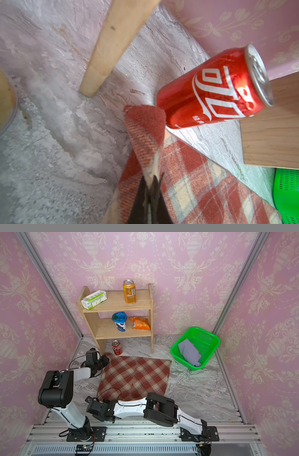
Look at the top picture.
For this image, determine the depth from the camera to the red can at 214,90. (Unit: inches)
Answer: 4.4 inches from the camera.
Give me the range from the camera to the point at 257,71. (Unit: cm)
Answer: Its depth is about 10.7 centimeters.
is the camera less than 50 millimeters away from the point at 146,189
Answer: No
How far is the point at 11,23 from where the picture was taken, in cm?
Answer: 11.0 centimeters from the camera.
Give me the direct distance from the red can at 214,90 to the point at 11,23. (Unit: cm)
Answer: Around 18.8 centimeters.
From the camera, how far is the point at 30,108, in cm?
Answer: 10.5 centimeters, roughly.
